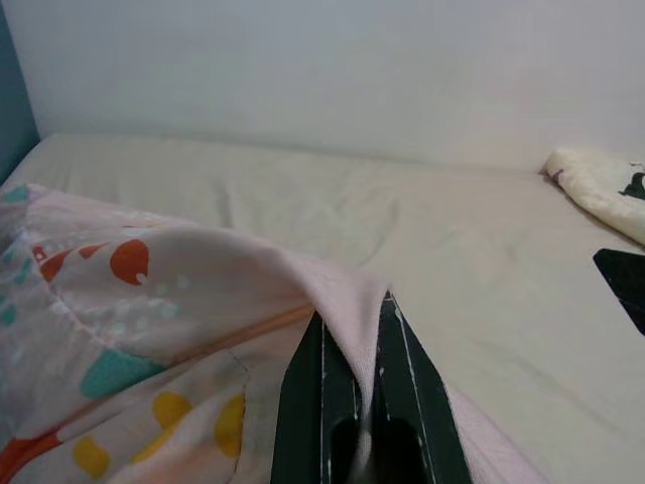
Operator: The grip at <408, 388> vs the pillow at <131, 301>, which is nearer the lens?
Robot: grip
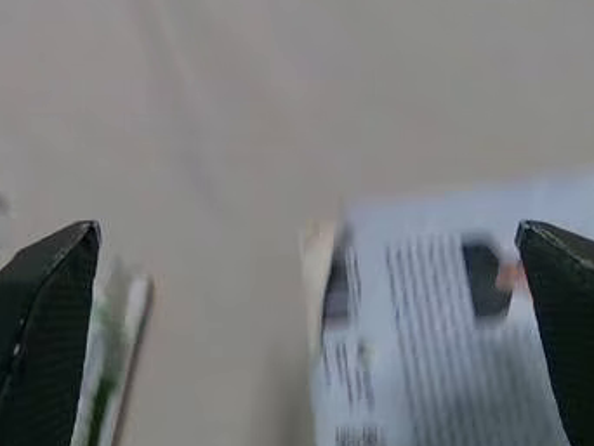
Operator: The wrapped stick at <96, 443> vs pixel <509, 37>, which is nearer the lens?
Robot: wrapped stick at <96, 443>
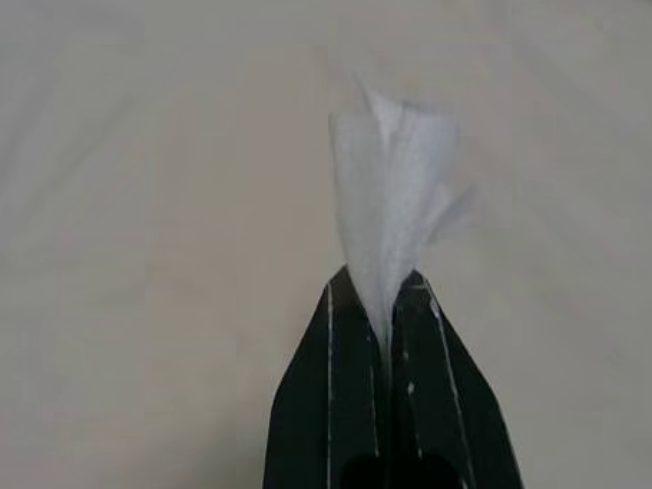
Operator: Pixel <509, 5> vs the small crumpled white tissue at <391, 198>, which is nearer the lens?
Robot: small crumpled white tissue at <391, 198>
